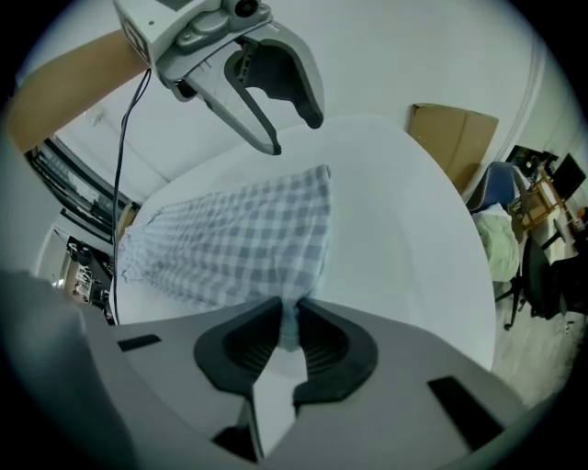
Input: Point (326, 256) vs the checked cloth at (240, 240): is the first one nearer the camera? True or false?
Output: True
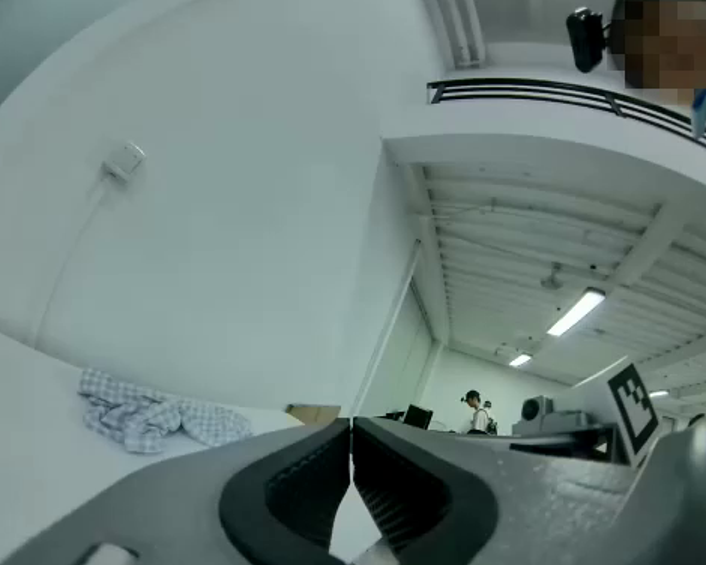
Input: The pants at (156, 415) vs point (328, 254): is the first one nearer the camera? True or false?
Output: True
